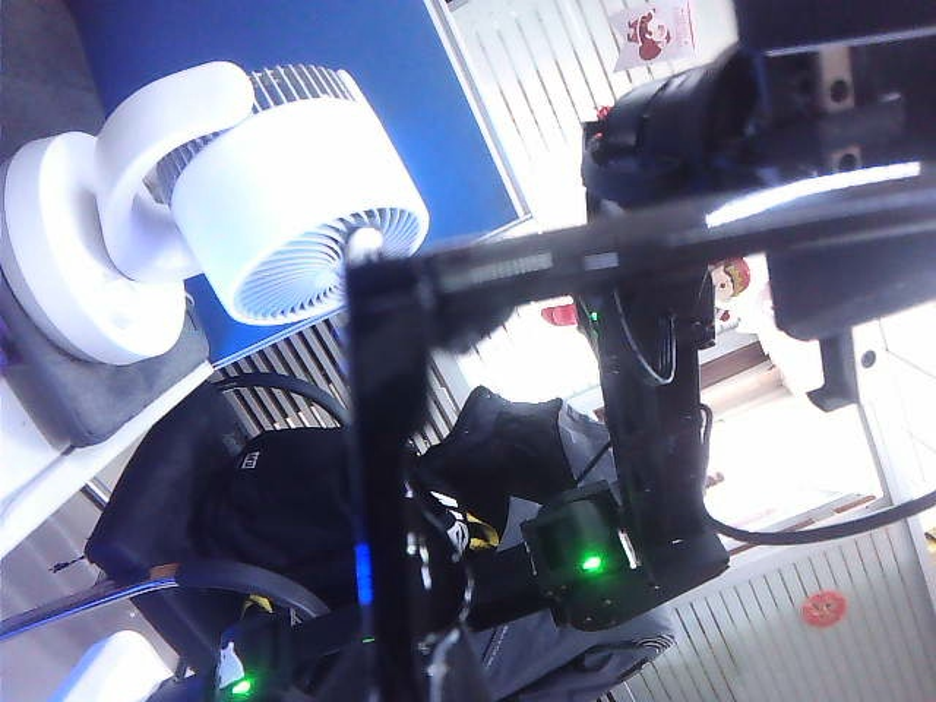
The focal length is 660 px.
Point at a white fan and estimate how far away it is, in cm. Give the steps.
Position in the image: (278, 161)
Opposite edges: (23, 305), (382, 127)
Size in the image = √((382 - 23)² + (305 - 127)²) = 401 px
True size ≈ 31.7 cm
Depth = focal length · true size / size in the image = 660 · 31.7 / 401 = 52.2 cm
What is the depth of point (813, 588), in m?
2.250
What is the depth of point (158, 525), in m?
1.056
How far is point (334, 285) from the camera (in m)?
0.608
